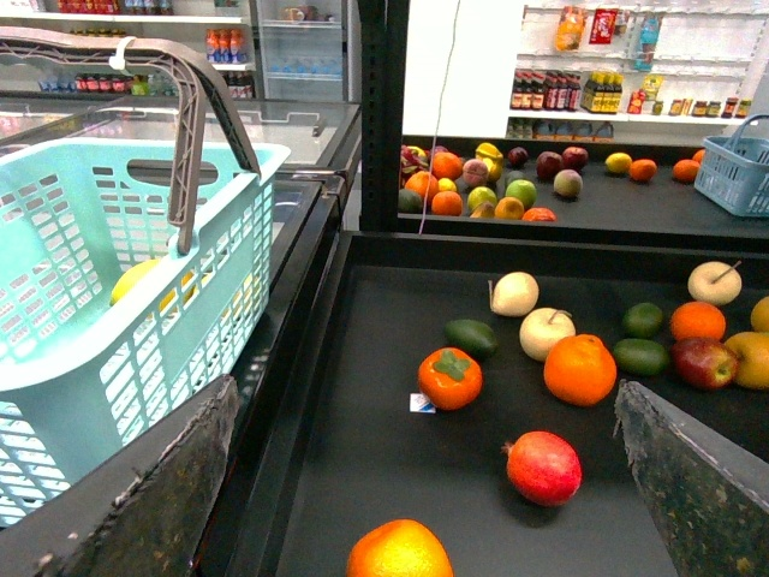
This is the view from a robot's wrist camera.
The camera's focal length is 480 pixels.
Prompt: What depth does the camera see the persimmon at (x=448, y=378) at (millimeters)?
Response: Around 635 millimeters.

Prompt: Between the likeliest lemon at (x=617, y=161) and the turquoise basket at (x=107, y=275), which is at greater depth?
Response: Probably the likeliest lemon.

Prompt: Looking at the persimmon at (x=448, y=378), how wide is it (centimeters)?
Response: Probably around 9 centimeters.

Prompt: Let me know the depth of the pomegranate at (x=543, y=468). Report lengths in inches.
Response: The camera is 20 inches from the pomegranate at (x=543, y=468).

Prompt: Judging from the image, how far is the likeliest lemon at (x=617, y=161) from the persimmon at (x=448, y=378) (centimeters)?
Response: roughly 135 centimeters

